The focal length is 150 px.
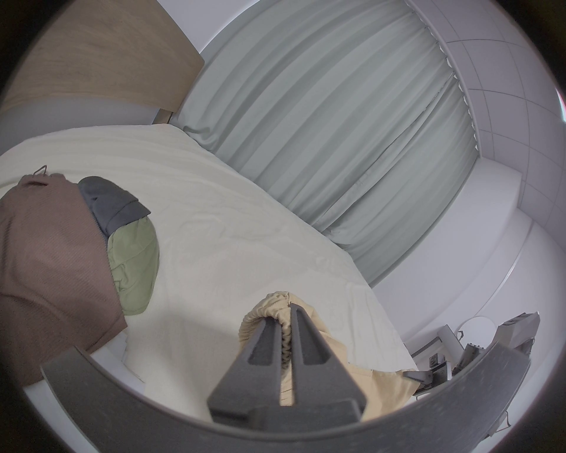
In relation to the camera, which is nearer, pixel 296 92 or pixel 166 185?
pixel 166 185

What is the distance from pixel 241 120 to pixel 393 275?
2.319 metres

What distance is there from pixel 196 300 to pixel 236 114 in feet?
3.514

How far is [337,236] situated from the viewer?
55.13 inches

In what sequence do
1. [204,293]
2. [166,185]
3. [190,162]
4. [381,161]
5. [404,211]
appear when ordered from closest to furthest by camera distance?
1. [204,293]
2. [166,185]
3. [190,162]
4. [381,161]
5. [404,211]

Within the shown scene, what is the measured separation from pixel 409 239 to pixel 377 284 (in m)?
0.718

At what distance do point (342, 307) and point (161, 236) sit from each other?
636 millimetres

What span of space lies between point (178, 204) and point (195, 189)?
5.05 inches

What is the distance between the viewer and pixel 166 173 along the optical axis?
1.300 feet

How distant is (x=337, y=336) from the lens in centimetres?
38.0

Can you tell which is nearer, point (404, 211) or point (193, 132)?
point (193, 132)

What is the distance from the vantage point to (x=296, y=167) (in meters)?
1.075

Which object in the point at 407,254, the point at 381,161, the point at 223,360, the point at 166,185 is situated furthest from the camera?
the point at 407,254

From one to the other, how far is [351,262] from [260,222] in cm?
108.6

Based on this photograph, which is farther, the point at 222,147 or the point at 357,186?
the point at 357,186

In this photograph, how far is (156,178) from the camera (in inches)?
13.72

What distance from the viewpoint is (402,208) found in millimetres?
1332

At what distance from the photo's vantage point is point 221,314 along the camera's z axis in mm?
234

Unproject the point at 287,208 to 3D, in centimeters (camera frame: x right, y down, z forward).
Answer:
(3.3, -15.2, 122.5)

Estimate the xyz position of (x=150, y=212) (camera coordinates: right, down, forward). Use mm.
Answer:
(-258, -28, 239)

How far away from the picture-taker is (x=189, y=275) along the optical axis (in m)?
0.247

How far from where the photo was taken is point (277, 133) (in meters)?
0.924

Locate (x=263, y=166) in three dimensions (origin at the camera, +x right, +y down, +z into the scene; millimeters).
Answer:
(-143, -436, 1056)
